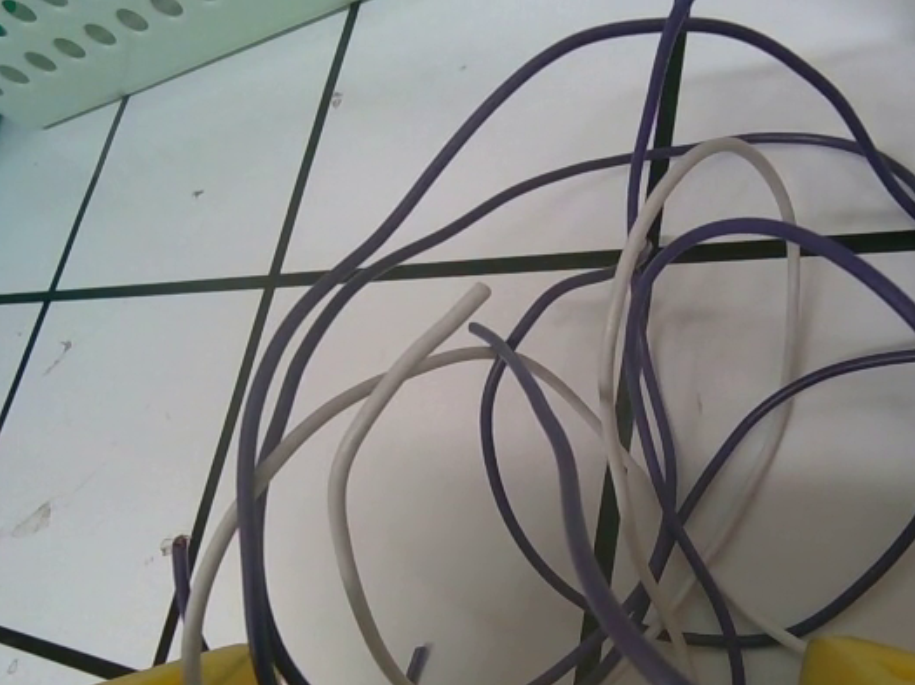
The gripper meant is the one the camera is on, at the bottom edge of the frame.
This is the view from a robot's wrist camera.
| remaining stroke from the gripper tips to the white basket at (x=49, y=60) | 18.4 centimeters |
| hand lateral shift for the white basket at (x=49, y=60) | 15.8 centimeters left |
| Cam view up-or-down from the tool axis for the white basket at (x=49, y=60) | up |
